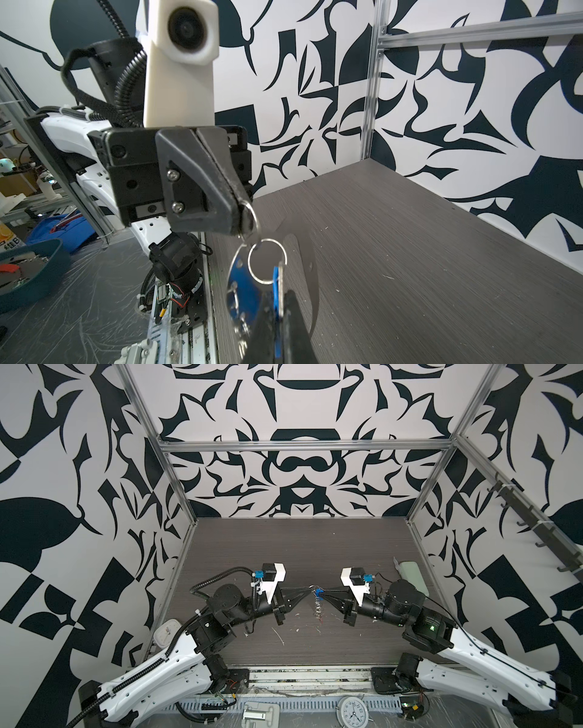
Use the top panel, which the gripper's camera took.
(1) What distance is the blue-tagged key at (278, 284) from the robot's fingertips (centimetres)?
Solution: From the fingertips, the distance to the blue-tagged key at (278, 284) comes to 0.9 cm.
